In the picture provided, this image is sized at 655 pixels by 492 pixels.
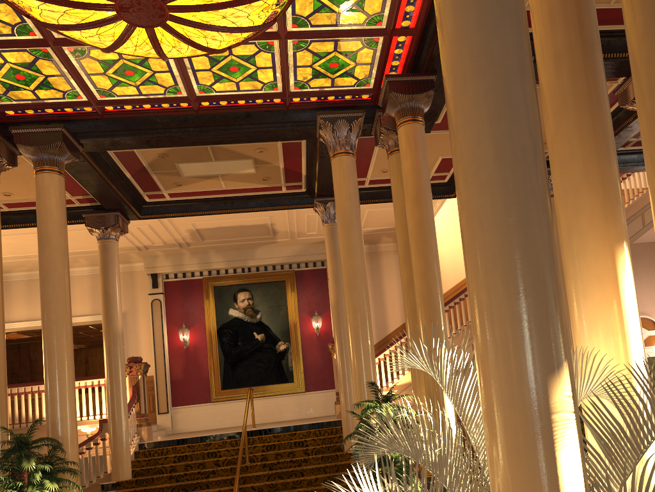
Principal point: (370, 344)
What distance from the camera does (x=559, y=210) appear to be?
3.09 metres

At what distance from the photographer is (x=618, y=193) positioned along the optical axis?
298 cm

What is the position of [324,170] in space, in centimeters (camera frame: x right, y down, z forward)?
(-85, -302, 960)

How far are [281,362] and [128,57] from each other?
9.71 meters

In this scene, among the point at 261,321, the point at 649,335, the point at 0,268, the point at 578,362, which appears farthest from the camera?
the point at 649,335

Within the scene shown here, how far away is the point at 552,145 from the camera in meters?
3.11

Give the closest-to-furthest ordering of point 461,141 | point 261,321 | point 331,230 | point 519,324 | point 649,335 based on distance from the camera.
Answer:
point 519,324, point 461,141, point 331,230, point 261,321, point 649,335

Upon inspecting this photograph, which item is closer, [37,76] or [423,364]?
[423,364]

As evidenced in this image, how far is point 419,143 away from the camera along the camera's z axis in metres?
7.06

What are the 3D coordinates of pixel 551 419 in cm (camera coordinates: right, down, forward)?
(63, 26, 192)

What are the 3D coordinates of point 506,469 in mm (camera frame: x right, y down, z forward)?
(486, 440, 1968)

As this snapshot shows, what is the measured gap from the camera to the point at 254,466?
33.6 feet

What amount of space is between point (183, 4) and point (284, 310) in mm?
10797

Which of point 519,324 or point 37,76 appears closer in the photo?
point 519,324

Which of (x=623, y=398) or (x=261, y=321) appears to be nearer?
(x=623, y=398)

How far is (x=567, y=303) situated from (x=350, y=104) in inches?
214

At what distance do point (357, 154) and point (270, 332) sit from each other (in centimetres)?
686

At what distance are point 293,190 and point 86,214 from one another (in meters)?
3.85

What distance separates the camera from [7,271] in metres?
14.8

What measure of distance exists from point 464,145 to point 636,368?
1551mm

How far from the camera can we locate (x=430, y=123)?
8356mm

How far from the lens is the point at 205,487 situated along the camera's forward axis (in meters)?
9.84

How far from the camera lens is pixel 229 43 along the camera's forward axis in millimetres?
5985
